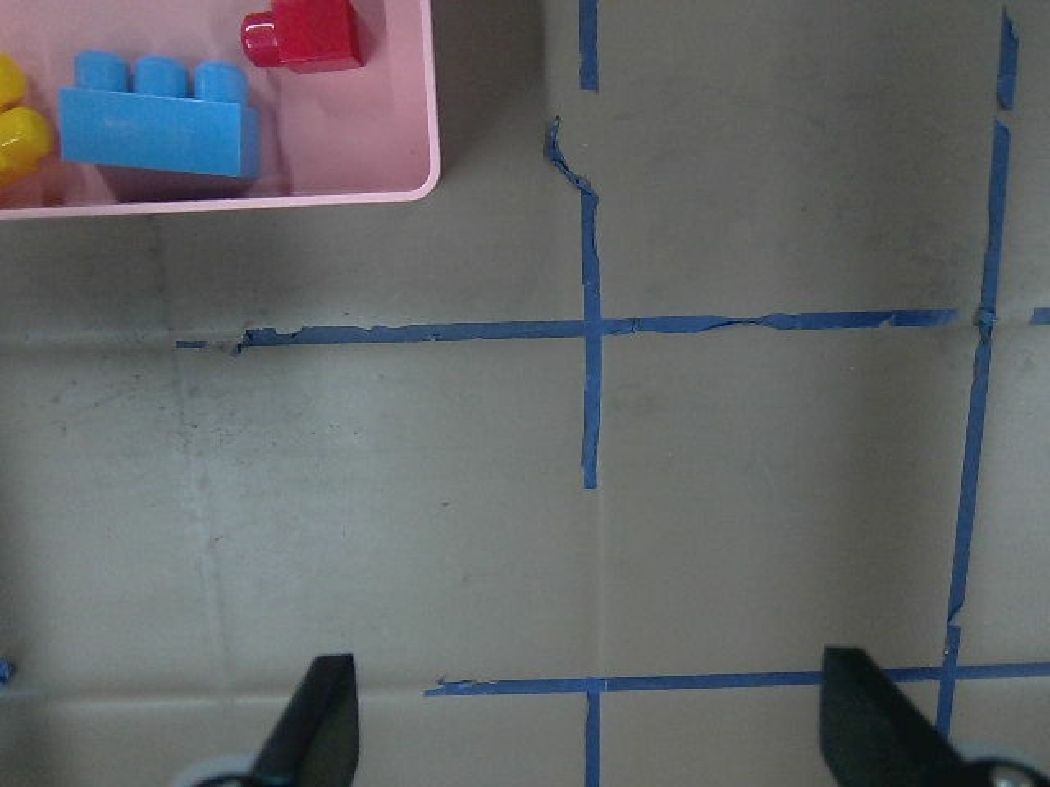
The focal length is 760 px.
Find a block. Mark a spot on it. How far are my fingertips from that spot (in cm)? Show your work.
Where the fingertips would meet: pixel (584, 668), depth: about 16.0 cm
Block: pixel (122, 118), depth: about 39.8 cm
Ahead = object depth - fingertip depth = 39.8 - 16.0 = 23.8 cm
Right of the fingertips: about -22.5 cm
Down from the fingertips: about -20.2 cm
Straight-line distance = sqrt(ahead^2 + right^2 + down^2) = sqrt(23.8^2 + (-22.5)^2 + (-20.2)^2) = 38.5 cm
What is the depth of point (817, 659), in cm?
50.7
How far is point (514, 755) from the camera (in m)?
0.52
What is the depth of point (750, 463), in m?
0.48
